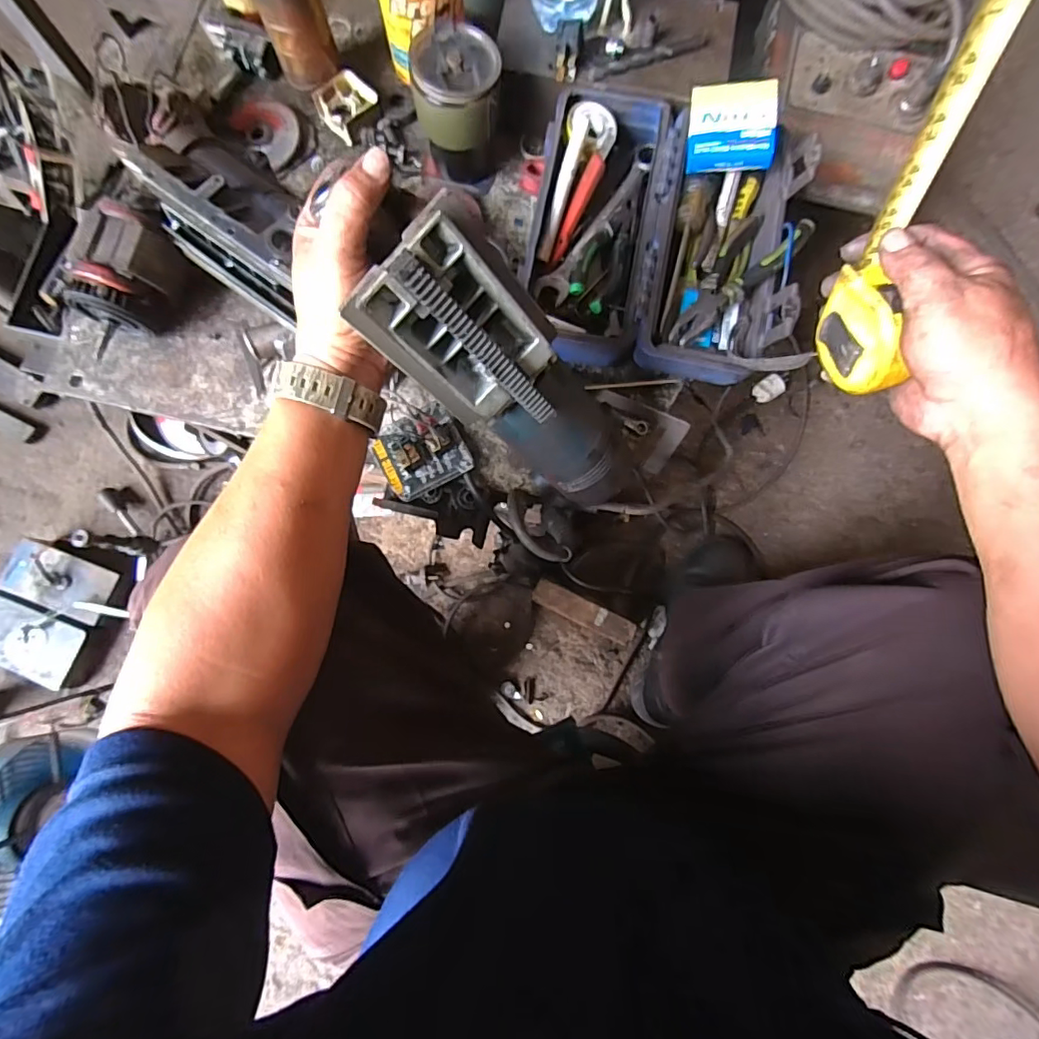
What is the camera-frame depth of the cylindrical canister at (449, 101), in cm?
55.6
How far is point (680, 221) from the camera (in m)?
0.503
